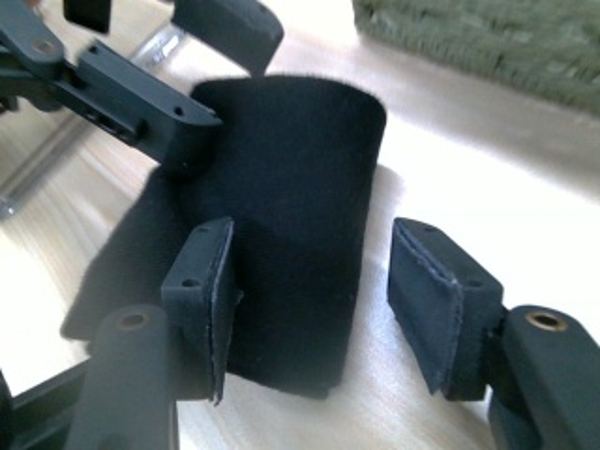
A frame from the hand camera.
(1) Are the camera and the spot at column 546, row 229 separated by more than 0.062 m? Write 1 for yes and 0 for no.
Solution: 1
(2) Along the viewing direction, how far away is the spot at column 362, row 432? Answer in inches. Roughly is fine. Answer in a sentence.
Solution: In camera coordinates, the spot at column 362, row 432 has a depth of 4 in.
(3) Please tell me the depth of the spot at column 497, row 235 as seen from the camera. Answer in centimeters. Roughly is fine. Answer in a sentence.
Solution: Along the camera's viewing axis, the spot at column 497, row 235 is 12 cm out.
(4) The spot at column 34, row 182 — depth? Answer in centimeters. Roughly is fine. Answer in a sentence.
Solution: From where the picture was taken, the spot at column 34, row 182 is about 20 cm away.
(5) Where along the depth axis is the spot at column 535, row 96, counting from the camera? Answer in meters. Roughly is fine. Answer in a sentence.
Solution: From where the picture was taken, the spot at column 535, row 96 is about 0.14 m away.
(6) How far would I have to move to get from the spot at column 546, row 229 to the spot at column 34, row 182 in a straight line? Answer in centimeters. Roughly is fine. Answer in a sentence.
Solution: Between the spot at column 546, row 229 and the spot at column 34, row 182, the distance is 22 cm.
